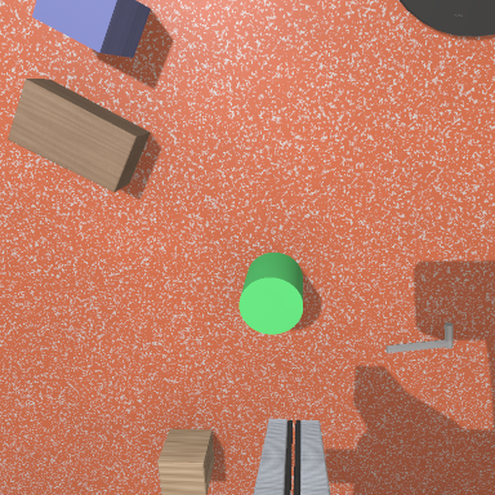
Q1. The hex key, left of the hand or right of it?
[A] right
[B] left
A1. [A] right

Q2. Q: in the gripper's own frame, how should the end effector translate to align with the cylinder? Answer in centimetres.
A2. left by 1.2 cm, up by 1.1 cm

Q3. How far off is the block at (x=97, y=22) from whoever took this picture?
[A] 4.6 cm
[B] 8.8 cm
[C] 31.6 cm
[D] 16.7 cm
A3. [D] 16.7 cm

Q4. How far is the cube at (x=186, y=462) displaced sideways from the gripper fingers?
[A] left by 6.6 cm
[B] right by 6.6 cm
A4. [A] left by 6.6 cm

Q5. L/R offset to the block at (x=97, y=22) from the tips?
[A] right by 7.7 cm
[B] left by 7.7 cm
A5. [B] left by 7.7 cm

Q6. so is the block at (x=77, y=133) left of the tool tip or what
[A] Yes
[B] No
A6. [A] Yes

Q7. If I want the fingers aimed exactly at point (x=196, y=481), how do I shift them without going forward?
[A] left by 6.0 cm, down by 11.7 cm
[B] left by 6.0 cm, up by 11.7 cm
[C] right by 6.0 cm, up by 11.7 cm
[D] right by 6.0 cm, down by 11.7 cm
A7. [A] left by 6.0 cm, down by 11.7 cm

